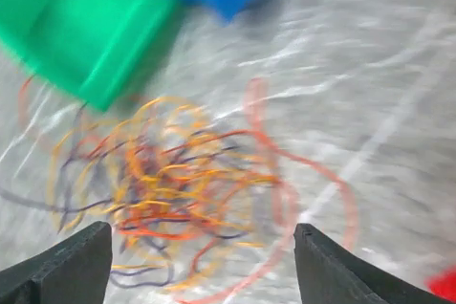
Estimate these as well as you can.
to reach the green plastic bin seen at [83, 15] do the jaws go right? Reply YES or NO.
NO
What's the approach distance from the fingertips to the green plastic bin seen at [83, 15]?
32.2 cm
